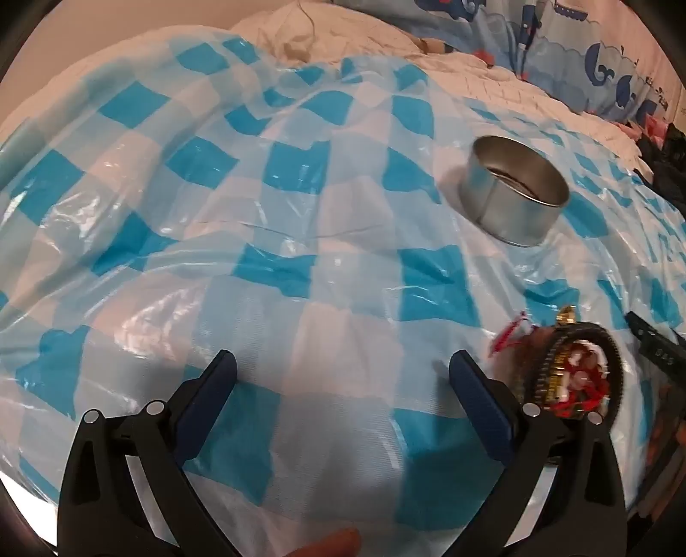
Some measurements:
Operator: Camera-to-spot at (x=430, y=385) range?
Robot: ~105 millimetres
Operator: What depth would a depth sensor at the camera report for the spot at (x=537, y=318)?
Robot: ~141 millimetres
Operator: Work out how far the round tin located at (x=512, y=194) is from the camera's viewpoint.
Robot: ~154 millimetres
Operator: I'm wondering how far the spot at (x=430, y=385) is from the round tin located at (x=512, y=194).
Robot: ~145 millimetres
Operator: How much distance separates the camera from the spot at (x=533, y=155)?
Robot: ~181 millimetres
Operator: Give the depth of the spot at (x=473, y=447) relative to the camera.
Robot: ~80 millimetres
